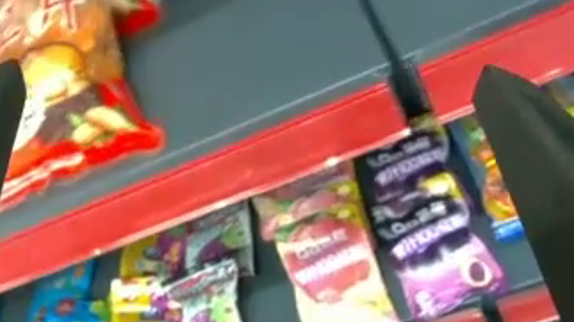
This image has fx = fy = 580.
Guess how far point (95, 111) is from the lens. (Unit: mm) 395
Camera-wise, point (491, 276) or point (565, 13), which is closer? point (565, 13)
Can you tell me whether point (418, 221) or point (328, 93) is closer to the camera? point (328, 93)
